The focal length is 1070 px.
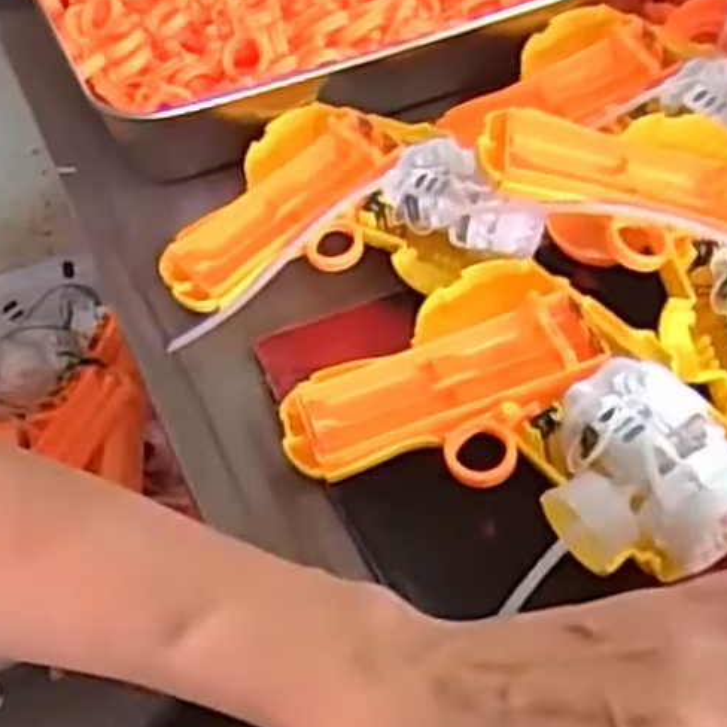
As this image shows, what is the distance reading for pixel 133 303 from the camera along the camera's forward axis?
45.0 cm

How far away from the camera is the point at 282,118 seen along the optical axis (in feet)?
1.60

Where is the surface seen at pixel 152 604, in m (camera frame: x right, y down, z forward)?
(-0.058, 0.066, 0.297)

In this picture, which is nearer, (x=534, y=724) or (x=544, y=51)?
(x=534, y=724)

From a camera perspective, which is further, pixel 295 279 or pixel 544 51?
pixel 544 51

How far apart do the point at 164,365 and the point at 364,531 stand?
112 millimetres

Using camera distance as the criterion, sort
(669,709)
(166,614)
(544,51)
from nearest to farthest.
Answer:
(669,709), (166,614), (544,51)

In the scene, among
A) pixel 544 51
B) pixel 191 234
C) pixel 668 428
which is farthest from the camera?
pixel 544 51

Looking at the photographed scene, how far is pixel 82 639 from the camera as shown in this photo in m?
0.30

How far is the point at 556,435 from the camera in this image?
37.4 centimetres

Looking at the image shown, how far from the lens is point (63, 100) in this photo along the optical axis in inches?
22.36

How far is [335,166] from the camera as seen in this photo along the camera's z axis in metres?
0.48

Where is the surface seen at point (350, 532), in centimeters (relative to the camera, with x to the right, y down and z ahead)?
(-0.5, 6.0, 39.1)

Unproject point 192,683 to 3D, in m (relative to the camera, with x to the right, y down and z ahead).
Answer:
(-0.047, 0.087, 0.299)

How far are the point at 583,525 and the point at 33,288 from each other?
524 mm

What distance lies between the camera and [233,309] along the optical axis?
0.44 m

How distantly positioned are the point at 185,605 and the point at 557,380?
0.16 metres

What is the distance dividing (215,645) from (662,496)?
0.15 m

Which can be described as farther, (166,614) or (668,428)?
(668,428)

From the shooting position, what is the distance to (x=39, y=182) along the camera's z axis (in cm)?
147.2

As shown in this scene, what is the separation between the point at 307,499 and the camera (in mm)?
397

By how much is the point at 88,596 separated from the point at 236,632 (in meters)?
0.04

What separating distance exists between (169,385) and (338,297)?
0.08m
